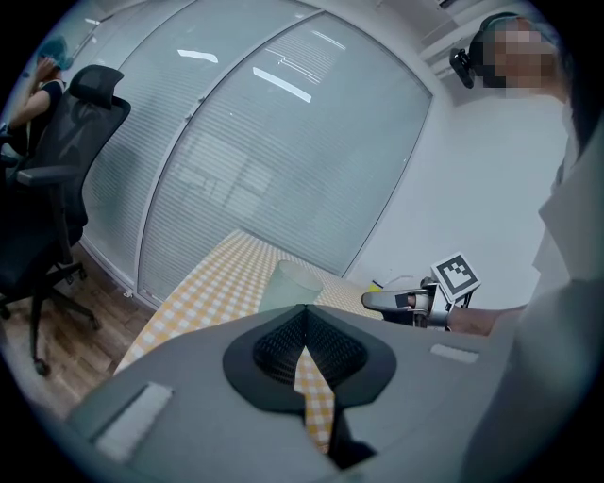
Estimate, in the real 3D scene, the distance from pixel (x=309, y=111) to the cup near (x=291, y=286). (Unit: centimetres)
75.2 centimetres

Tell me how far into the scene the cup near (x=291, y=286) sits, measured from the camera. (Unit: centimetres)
17.5 centimetres

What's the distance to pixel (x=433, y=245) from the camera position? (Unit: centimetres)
54.3 centimetres

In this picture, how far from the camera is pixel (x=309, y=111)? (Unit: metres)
0.535 metres

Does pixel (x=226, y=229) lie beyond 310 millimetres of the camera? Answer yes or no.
yes

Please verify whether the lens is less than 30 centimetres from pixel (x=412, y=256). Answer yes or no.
no

